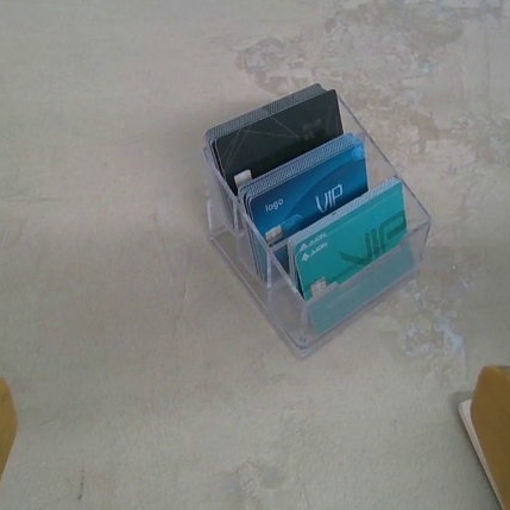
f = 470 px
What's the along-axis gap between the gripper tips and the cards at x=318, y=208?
roughly 17.8 centimetres

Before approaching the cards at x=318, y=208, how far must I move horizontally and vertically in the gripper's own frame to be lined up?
right: 4.7 centimetres, down: 4.0 centimetres

